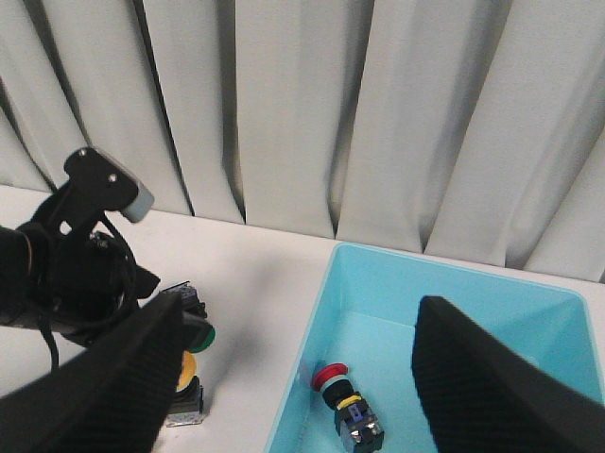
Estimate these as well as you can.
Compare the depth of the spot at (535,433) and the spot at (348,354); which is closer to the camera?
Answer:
the spot at (535,433)
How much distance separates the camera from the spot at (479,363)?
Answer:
82 mm
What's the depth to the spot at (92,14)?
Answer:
469 mm
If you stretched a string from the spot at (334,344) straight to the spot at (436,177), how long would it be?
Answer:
224 mm
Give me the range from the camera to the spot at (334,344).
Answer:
510 mm
